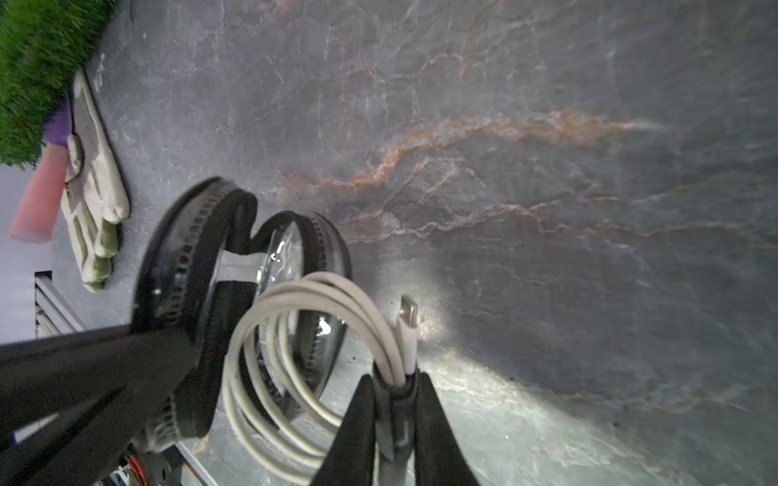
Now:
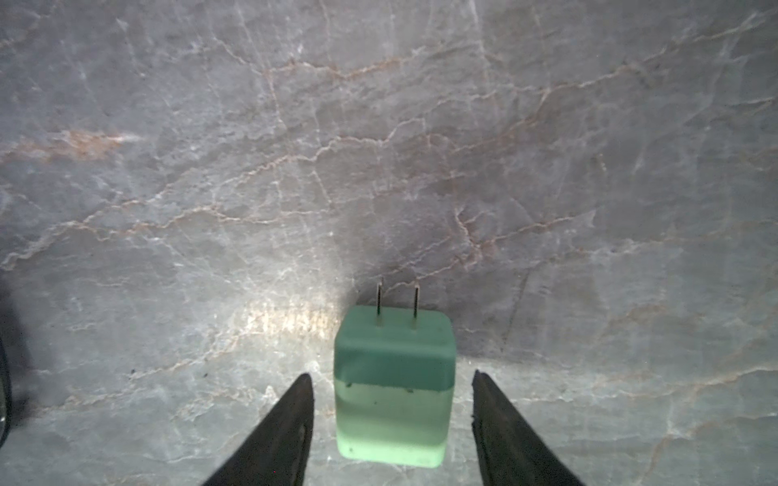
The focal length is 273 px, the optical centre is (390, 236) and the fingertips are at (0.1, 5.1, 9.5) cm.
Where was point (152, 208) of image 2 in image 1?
[636, 210]
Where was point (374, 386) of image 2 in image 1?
out of view
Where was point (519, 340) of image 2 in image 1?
out of view
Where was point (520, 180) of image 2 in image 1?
out of view
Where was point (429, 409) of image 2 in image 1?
out of view
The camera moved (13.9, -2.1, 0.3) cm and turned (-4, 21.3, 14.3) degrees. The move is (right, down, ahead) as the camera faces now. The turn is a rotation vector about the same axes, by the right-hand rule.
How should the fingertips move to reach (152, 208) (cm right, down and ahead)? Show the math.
Match in image 1: (636, 210)
Lens distortion: small
Without the rotation = (636, 210) rotated by (4, -21.3, -14.3) degrees = (483, 160)
Disparity in x = 483 - 152 = 331 px
Pixels from centre = 483 - 390 = 93 px
Depth = (focal length × move right - pixels from centre × move ahead) / disparity = (273 × 13.9 - 93 × 0.3) / 331 = (3794.7 - 27.9) / 331 = 3766.8 / 331 = 11.4 cm
Right of the camera = (x - centre x) × depth / focal length = (152 - 390) × 11.4 / 273 = -9.9 cm
Down from the camera = (y - centre y) × depth / focal length = (208 - 236) × 11.4 / 273 = -1.2 cm
From the fingertips = (right, down, depth) - fingertips = (-9.9, -1.2, 11.4) - (0.1, 5.1, 9.5) = (-10.0, -6.3, 1.9) cm
Between the fingers? no
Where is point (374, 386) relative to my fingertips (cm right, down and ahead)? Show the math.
Match in image 1: out of view, so can't triangulate
Depth ≈ 9.5 cm
Right of the camera ≈ -0.6 cm
Down from the camera ≈ 4.9 cm
From the fingertips = (right, down, depth) - fingertips = (-0.6, 4.9, 9.5) - (0.1, 5.1, 9.5) = (-0.7, -0.2, 0.0) cm
Between the fingers? yes
